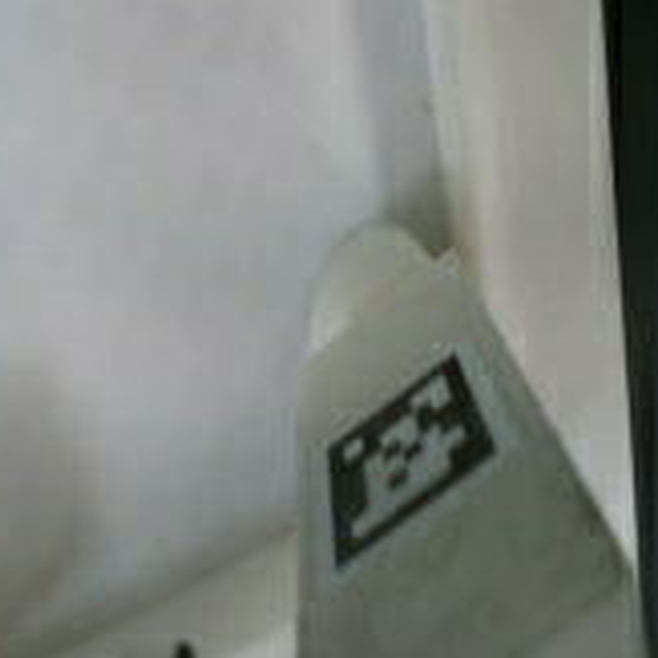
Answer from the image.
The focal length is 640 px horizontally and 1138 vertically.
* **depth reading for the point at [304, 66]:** 13.7 centimeters
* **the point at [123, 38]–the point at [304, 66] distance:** 3.7 centimeters
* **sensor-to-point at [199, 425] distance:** 14.8 centimeters
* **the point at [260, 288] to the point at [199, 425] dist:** 2.3 centimeters
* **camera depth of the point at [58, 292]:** 14.1 centimeters
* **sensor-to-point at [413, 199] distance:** 14.3 centimeters
